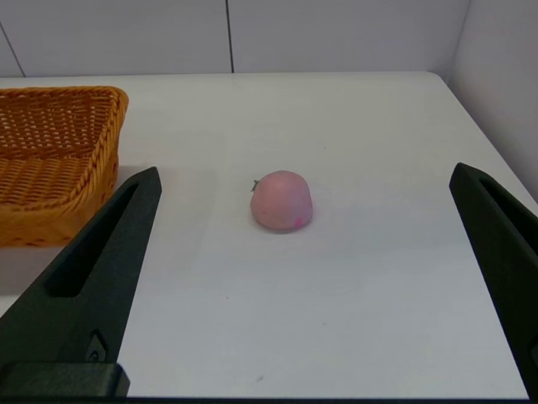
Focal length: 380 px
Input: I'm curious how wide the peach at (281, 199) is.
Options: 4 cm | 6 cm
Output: 6 cm
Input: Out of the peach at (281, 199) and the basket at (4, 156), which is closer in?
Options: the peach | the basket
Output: the peach
